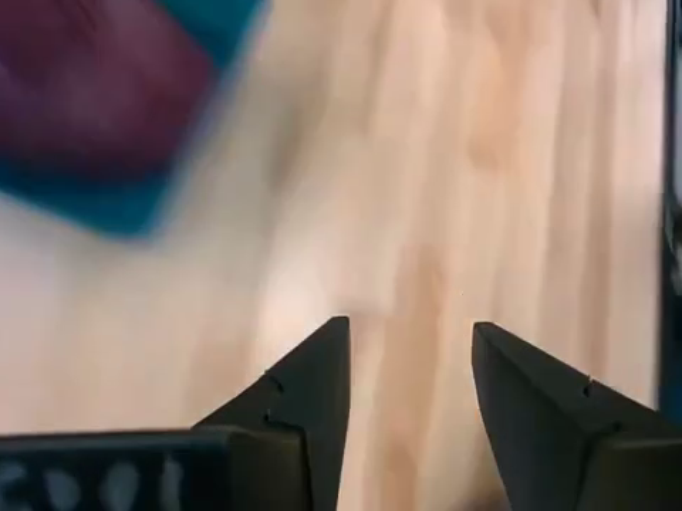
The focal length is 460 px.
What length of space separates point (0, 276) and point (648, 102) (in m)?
0.588

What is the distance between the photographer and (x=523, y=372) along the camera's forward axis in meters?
0.076

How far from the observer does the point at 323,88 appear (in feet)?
1.178

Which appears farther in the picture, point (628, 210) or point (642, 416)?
point (628, 210)

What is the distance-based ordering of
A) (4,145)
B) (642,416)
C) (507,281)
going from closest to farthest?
1. (642,416)
2. (4,145)
3. (507,281)

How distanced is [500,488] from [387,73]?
34.5cm

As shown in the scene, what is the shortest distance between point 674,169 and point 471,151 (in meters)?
0.255

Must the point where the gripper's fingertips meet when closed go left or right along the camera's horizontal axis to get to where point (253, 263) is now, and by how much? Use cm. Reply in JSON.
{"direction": "left", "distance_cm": 7.8}

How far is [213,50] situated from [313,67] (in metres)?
0.078

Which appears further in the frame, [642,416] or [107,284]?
[107,284]

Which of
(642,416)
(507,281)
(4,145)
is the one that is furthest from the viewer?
(507,281)

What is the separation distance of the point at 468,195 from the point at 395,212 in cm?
7.0

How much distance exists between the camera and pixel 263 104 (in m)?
0.343

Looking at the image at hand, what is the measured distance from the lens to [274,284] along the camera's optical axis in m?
0.324

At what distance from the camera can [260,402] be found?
6.7 centimetres

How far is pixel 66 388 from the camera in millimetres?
278

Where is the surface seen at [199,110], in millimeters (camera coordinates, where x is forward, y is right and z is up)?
(297, -88, 92)

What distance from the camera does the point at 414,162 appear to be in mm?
372

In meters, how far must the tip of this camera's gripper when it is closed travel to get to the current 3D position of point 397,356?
0.240

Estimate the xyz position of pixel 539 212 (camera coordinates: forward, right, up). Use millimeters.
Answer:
(401, 178, 39)

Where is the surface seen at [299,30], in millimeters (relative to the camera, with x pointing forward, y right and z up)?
(362, -32, 175)

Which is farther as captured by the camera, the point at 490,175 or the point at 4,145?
the point at 490,175

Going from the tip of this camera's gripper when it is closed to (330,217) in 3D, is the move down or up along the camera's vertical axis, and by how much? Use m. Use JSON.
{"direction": "up", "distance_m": 0.048}

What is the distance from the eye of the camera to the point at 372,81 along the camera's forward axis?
37.3cm

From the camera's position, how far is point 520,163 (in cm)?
40.3

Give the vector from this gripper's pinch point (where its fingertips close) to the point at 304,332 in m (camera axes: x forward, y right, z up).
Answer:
(0.216, -0.043, -0.034)

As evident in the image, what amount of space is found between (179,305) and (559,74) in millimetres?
403
